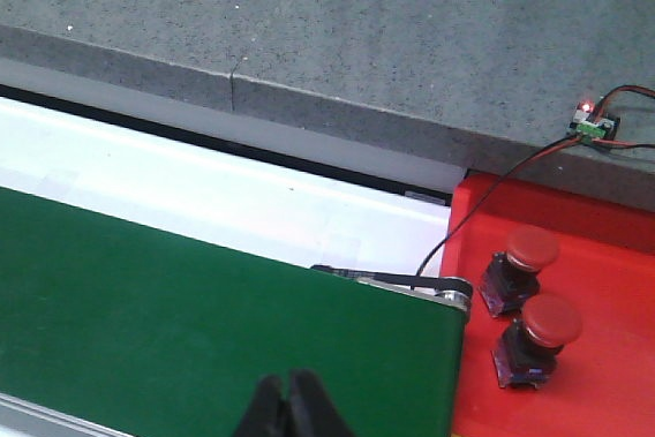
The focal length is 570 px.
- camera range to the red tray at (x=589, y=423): 41 cm
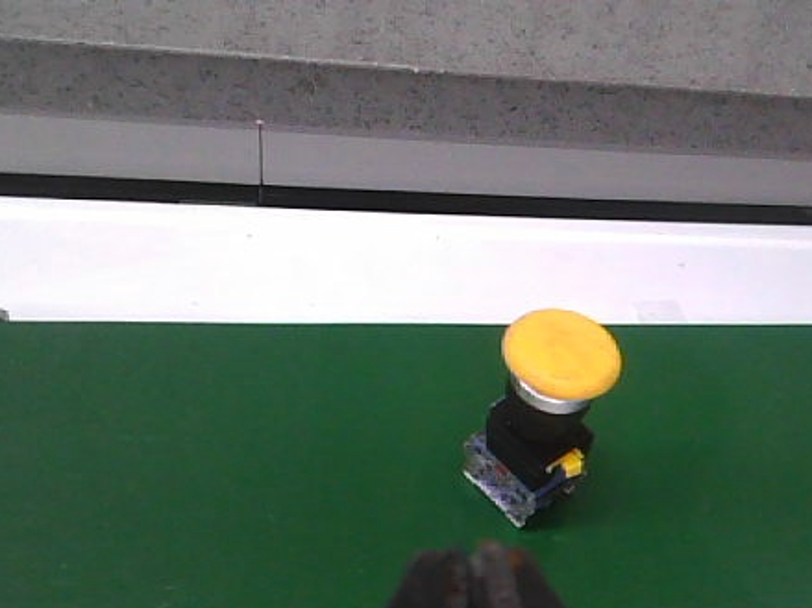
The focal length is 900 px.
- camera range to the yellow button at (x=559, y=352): 28 cm
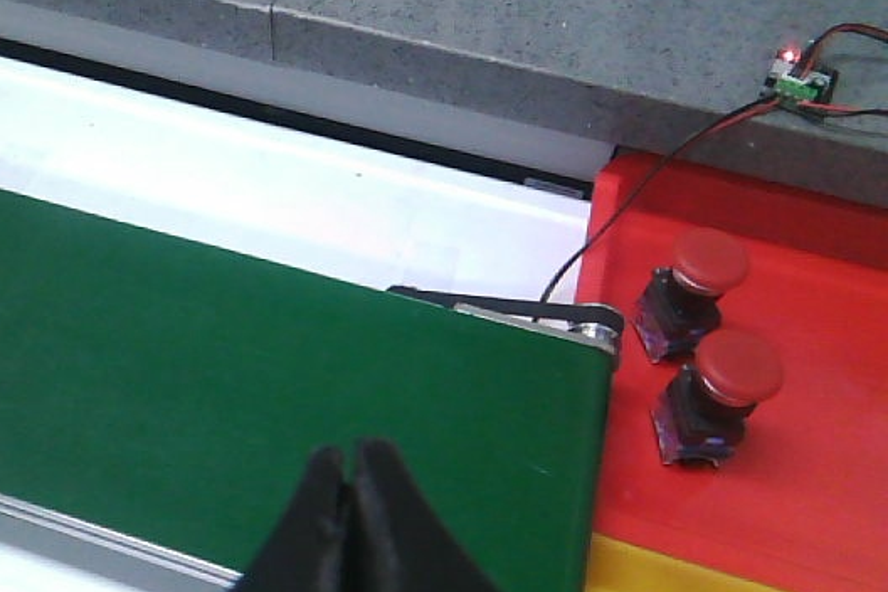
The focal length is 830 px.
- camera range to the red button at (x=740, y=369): 37 cm
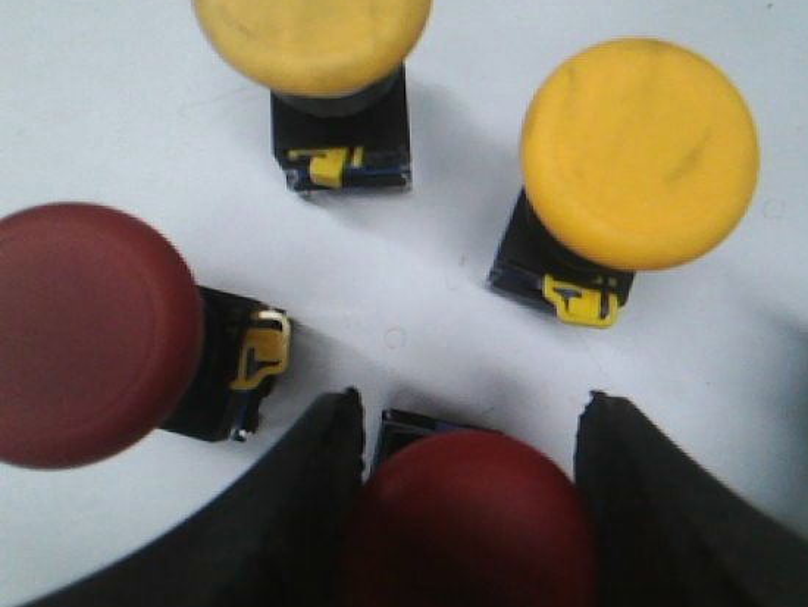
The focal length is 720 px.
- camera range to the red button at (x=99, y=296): 10 cm
